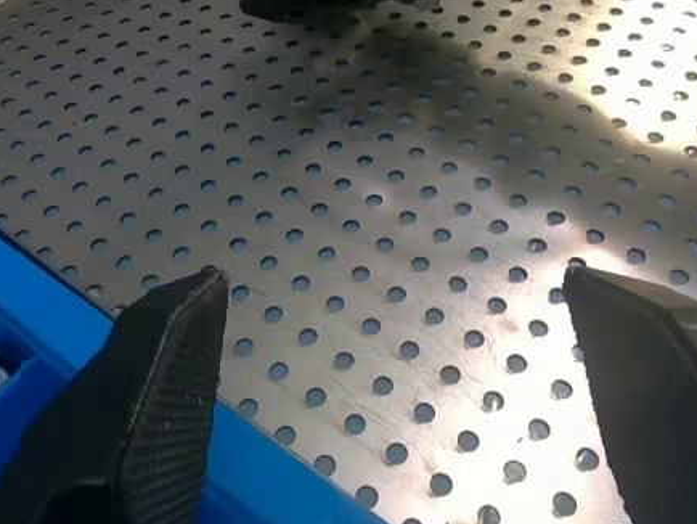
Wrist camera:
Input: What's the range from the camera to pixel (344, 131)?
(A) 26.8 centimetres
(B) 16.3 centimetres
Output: (A)
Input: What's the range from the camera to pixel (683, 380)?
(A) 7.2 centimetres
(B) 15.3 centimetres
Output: (A)
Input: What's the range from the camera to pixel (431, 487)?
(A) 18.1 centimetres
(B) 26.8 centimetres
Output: (A)
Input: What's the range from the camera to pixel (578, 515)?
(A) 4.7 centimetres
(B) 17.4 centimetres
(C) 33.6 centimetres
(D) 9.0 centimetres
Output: (B)
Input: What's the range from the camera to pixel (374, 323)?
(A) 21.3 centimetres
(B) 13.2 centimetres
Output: (A)
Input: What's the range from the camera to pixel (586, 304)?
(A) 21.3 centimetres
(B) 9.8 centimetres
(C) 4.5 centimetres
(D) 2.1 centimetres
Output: (B)
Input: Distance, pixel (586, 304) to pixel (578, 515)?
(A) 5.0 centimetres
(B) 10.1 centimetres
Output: (B)
